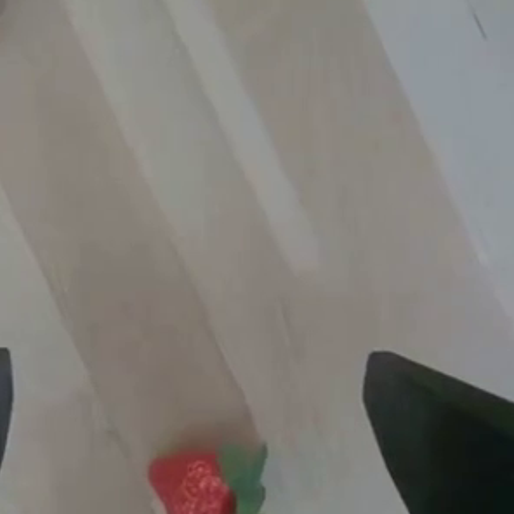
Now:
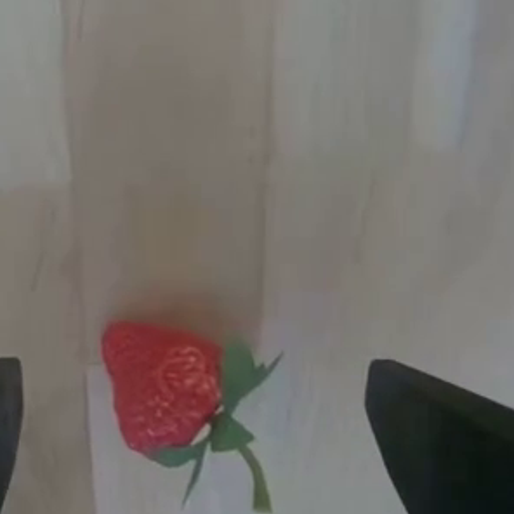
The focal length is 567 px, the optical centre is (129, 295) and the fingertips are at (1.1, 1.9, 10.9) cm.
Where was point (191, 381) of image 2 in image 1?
[203, 483]
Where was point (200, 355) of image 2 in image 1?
[205, 464]
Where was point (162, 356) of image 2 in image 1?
[183, 474]
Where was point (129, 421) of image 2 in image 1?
out of view
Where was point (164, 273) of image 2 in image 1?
[172, 416]
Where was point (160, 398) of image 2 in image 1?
[188, 503]
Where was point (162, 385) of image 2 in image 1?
[187, 494]
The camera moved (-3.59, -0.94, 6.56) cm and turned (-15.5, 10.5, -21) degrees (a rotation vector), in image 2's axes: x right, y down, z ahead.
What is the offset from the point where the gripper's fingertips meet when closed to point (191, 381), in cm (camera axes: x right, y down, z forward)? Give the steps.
Same point in image 1: (203, 483)
Lens distortion: small
Corrected for the turn = (203, 483) rotated by (15.5, -10.5, 21) degrees = (58, 321)
Shift in x = 58 - 191 = -133 px
Pixels from centre = 58 - 129 = -71 px
Depth = (focal length · move right - pixels from centre · move ahead) / shift = (567 · (-3.59) - (-71) · 6.56) / (-133) = (-2035.53 - (-465.76)) / (-133) = -1569.77 / (-133) = 11.8 cm
Right of the camera = (x - centre x) · depth / focal length = (191 - 129) · 11.8 / 567 = 1.3 cm
Down from the camera = (y - centre y) · depth / focal length = (381 - 295) · 11.8 / 567 = 1.8 cm
From the fingertips = (right, down, depth) - fingertips = (1.3, 1.8, 11.8) - (1.1, 1.9, 10.9) = (0.2, -0.1, 0.9) cm
Between the fingers? maybe
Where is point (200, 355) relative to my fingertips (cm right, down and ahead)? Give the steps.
Same point in image 1: (205, 464)
Lens distortion: small
Corrected for the turn = (205, 464) rotated by (15.5, -10.5, 21) degrees = (66, 305)
Shift in x = 66 - 200 = -134 px
Pixels from centre = 66 - 129 = -63 px
Depth = (focal length · move right - pixels from centre · move ahead) / shift = (567 · (-3.59) - (-63) · 6.56) / (-134) = (-2035.53 - (-413.28)) / (-134) = -1622.25 / (-134) = 12.1 cm
Right of the camera = (x - centre x) · depth / focal length = (200 - 129) · 12.1 / 567 = 1.5 cm
Down from the camera = (y - centre y) · depth / focal length = (355 - 295) · 12.1 / 567 = 1.3 cm
From the fingertips = (right, down, depth) - fingertips = (1.5, 1.3, 12.1) - (1.1, 1.9, 10.9) = (0.4, -0.6, 1.2) cm
Between the fingers? maybe
